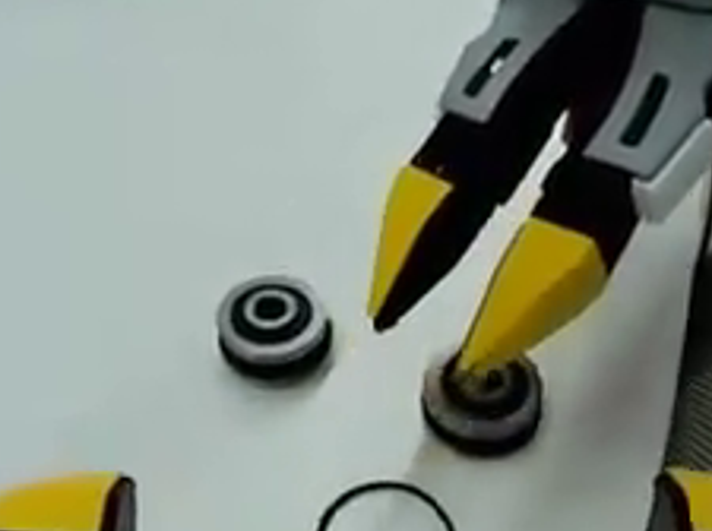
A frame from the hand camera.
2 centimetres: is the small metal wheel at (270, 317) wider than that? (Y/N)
Y
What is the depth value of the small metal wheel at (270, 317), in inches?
Depth: 9.5 inches.
